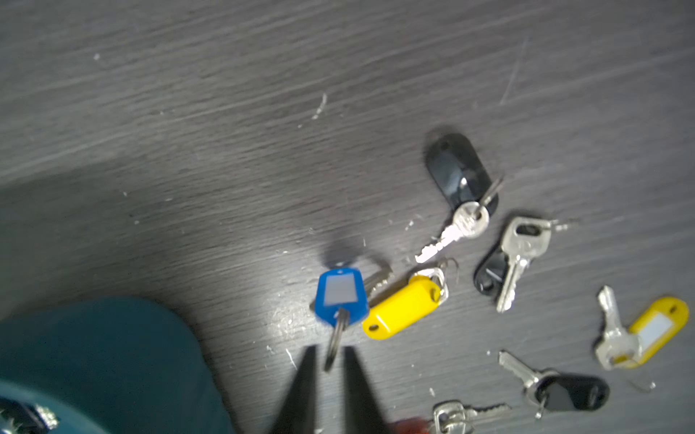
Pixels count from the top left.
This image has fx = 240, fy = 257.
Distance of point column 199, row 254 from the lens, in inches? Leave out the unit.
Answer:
5.2
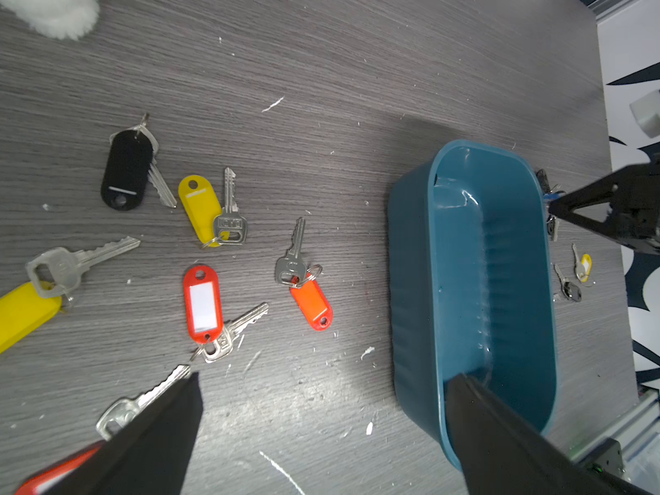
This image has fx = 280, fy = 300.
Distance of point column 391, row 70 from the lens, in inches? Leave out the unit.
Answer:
11.3
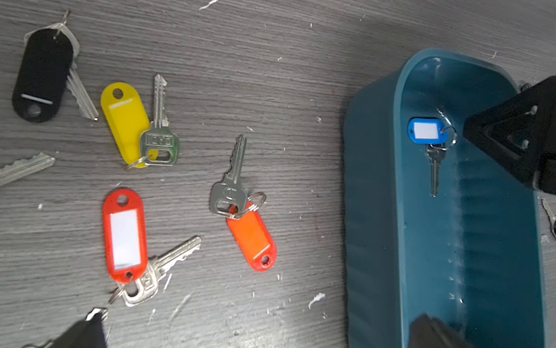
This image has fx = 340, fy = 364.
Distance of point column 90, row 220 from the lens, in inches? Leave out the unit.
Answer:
7.3
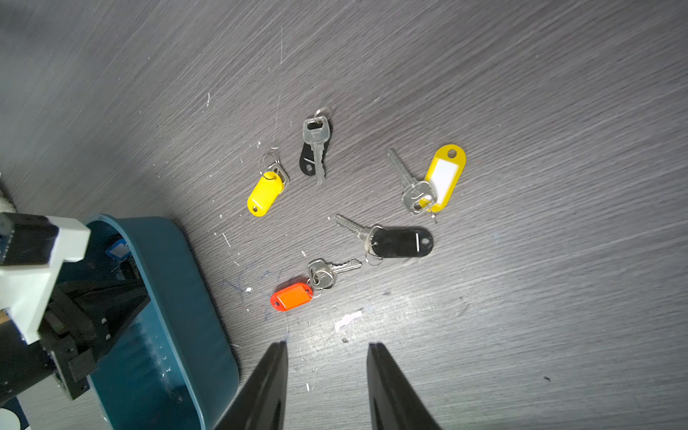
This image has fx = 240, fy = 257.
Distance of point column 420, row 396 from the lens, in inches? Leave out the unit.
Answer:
8.6
